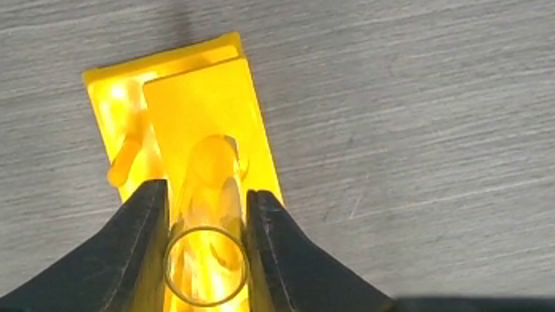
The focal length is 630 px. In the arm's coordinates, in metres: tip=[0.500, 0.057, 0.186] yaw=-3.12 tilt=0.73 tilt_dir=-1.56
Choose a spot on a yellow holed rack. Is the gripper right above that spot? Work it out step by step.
Yellow holed rack: at (179, 120)
Spot straight below the gripper: (205, 203)
Offset right in the image ≈ -0.009 m
Offset up in the image ≈ 0.009 m
Image right, in the arm's axes = (cos(yaw), sin(yaw)) = (cos(-3.12), sin(-3.12)) = (-1.000, -0.022)
Image up, in the arm's axes = (-sin(yaw), cos(yaw)) = (0.022, -1.000)
Move = offset right * image right + offset up * image up = -0.009 * (-1.000, -0.022) + 0.009 * (0.022, -1.000) = (0.009, -0.009) m
Goal = tip + move = (0.500, 0.057) + (0.009, -0.009) = (0.509, 0.048) m
Length of the move = sqrt(0.009^2 + (-0.009)^2) = 0.013 m
Lined up (within 0.02 m)? 0.013 < 0.02, so yes
